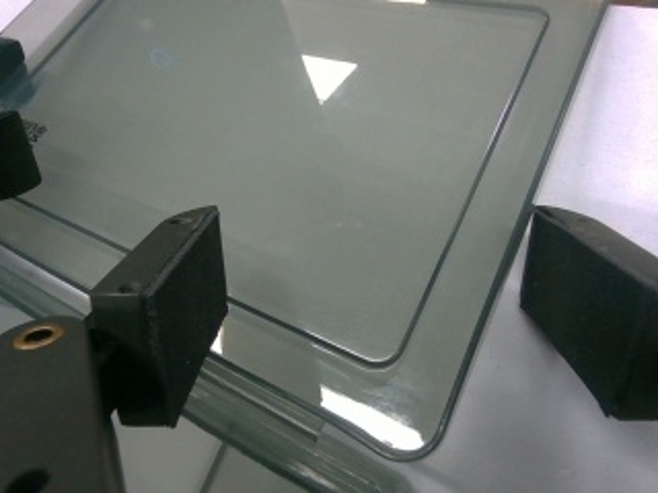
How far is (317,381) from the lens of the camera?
0.099 meters

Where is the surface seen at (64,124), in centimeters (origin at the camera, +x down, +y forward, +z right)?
(-4.5, 16.7, -9.8)

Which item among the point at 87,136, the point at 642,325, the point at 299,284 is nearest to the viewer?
the point at 642,325

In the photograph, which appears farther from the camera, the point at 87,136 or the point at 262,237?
the point at 87,136

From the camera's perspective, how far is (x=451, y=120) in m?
0.122

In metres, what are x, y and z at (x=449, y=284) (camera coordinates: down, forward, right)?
(0.009, 0.106, 0.029)

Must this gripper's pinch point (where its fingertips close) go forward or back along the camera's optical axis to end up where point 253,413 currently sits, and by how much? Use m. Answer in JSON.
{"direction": "back", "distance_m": 0.017}

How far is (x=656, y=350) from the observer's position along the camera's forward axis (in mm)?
65

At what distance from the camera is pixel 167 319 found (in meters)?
0.072

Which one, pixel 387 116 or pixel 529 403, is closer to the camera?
pixel 529 403

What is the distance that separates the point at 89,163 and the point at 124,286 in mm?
103

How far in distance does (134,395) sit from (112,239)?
72 mm

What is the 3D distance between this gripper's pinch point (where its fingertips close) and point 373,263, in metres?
0.005

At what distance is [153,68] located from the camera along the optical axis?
6.61 inches

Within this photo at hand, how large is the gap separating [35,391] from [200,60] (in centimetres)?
13.7

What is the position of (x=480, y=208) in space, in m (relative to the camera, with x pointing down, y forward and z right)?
(-0.010, 0.111, 0.038)

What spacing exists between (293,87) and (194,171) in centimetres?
4.1

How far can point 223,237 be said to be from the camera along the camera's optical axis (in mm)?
124

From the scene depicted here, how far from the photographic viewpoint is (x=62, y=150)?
0.523 feet

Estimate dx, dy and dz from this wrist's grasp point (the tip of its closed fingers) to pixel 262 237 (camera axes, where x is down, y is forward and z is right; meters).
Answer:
(-0.011, 0.011, -0.031)

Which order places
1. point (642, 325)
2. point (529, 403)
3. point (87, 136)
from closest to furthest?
point (642, 325) < point (529, 403) < point (87, 136)

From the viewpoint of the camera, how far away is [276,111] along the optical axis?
0.466 feet

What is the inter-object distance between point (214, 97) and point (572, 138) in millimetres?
111

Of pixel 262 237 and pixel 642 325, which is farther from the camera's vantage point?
pixel 262 237

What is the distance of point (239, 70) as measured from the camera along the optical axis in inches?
6.06

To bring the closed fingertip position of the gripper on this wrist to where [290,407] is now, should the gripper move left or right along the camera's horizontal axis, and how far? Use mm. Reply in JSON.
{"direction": "left", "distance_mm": 20}

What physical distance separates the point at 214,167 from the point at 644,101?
0.382 feet
